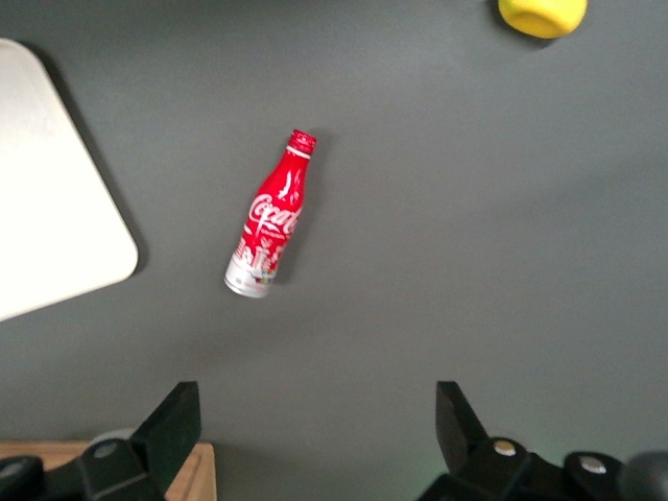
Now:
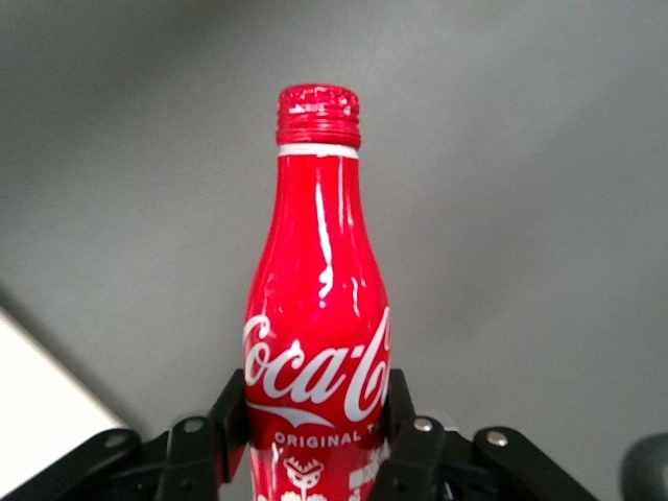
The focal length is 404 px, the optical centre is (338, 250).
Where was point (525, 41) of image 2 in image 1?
[512, 91]
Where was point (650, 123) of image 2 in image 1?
[570, 184]
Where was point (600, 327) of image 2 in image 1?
[477, 306]
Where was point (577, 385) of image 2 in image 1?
[446, 338]
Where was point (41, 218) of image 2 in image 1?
[124, 77]
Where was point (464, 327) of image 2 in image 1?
[388, 270]
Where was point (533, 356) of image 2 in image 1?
[425, 307]
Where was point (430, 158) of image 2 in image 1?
[412, 146]
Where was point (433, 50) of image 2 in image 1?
[446, 71]
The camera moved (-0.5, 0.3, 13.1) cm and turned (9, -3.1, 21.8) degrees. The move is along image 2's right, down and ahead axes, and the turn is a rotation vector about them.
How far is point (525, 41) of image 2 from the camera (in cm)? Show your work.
In image 1: (512, 91)
Lens distortion: small
Corrected for the turn = (512, 91) rotated by (-9, 3.1, -21.8) degrees = (469, 103)
Parallax in y = 103 - 41 = 62 px
Pixels from centre = 103 - 250 = -147 px
Depth = (focal length * move down - pixels from centre * move ahead) / parallax = (404 * 0.3 - (-147) * 13.1) / 62 = (121.2 - (-1925.7)) / 62 = 2046.9 / 62 = 33.0 cm
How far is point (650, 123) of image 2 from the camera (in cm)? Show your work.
In image 1: (570, 184)
Lens distortion: small
Corrected for the turn = (570, 184) rotated by (-9, 3.1, -21.8) degrees = (562, 160)
Parallax in x = 562 - 650 = -88 px
Pixels from centre = 562 - 338 = 224 px
Depth = (focal length * move right - pixels from centre * move ahead) / parallax = (404 * (-0.5) - 224 * 13.1) / (-88) = (-202 - 2934.4) / (-88) = -3136.4 / (-88) = 35.6 cm
